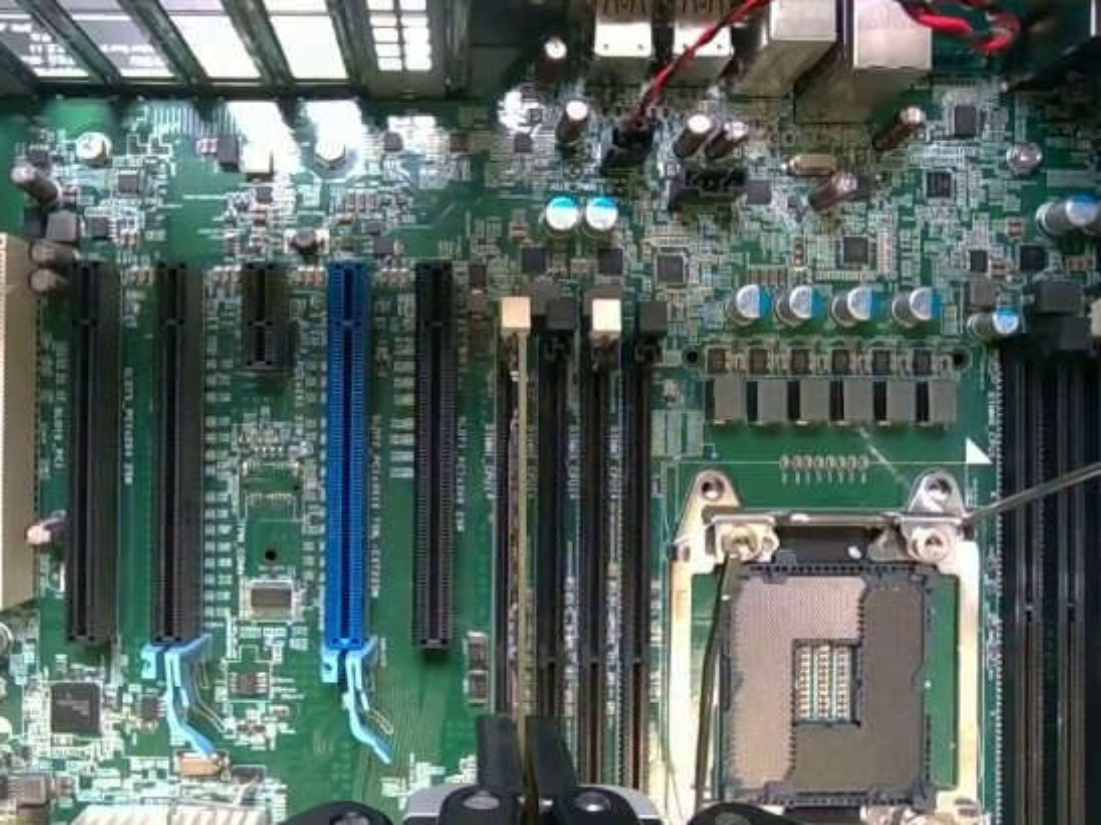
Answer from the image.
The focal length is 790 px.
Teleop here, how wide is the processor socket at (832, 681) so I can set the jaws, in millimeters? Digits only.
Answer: 49
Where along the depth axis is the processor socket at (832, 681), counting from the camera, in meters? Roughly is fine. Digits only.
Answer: 0.19
